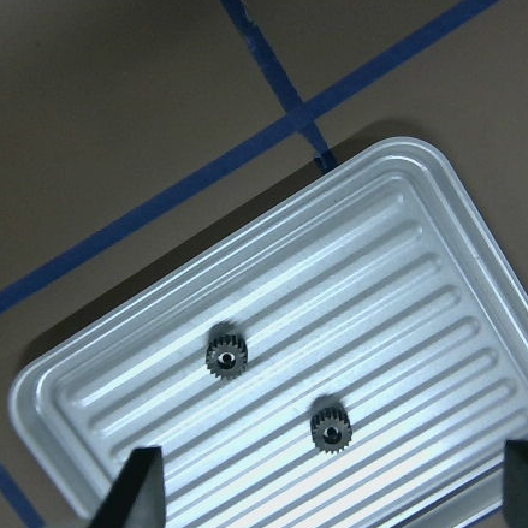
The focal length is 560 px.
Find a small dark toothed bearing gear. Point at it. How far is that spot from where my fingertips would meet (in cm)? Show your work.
Where the fingertips would meet: pixel (329, 456), depth ≈ 16.0 cm
Small dark toothed bearing gear: pixel (226, 354), depth ≈ 28.8 cm
Forward = object depth - fingertip depth = 28.8 - 16.0 = 12.8 cm
Right of the fingertips ≈ -4.4 cm
Down from the fingertips ≈ -0.6 cm
Straight-line distance = √(forward² + right² + down²) = √(12.8² + (-4.4)² + (-0.6)²) = 13.5 cm
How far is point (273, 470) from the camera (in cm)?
30.6
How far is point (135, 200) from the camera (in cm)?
28.6
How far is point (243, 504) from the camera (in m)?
0.308
